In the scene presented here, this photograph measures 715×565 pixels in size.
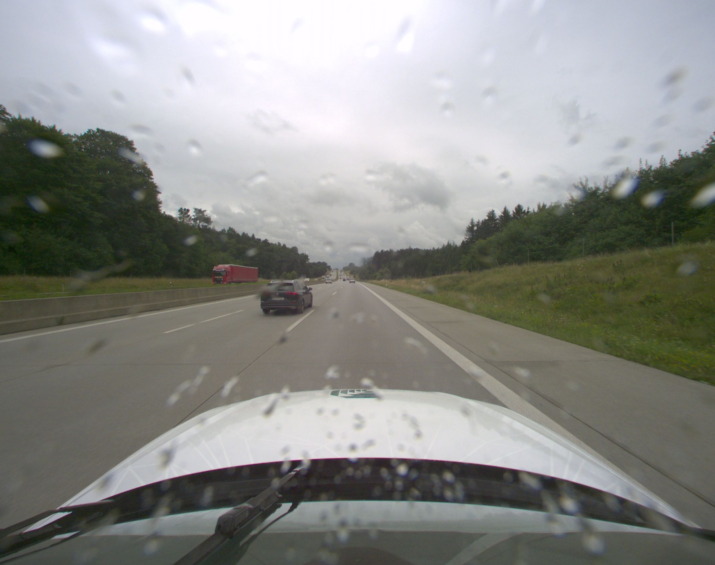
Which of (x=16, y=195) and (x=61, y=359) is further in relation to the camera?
(x=16, y=195)

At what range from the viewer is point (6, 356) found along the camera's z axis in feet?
19.8

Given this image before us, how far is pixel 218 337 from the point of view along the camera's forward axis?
7.86 metres

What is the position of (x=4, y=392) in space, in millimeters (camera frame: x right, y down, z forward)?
(-4845, 1484, 4037)

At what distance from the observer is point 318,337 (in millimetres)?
7718

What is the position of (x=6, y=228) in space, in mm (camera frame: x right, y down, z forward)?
(-45922, -6930, 38043)

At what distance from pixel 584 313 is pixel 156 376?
44.3 feet

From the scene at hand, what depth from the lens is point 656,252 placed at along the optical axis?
14.7 m

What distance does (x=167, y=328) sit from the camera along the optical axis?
9.35m

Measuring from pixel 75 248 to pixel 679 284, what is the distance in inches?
2528

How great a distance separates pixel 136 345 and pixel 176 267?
7259 cm

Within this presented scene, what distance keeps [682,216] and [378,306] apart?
28.6 meters

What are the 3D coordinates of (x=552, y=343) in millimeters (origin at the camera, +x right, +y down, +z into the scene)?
(4333, 1345, 6831)

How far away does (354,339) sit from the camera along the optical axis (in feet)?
24.3

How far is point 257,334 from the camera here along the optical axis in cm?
815

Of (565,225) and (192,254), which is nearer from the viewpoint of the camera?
(565,225)

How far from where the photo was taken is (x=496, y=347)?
6406mm

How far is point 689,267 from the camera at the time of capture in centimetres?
1168

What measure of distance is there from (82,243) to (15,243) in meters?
7.97

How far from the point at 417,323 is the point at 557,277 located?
11037mm

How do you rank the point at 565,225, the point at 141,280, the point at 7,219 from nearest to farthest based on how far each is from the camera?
the point at 565,225 < the point at 7,219 < the point at 141,280

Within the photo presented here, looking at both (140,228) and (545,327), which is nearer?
(545,327)

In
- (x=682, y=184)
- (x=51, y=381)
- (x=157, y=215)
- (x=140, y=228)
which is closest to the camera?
(x=51, y=381)
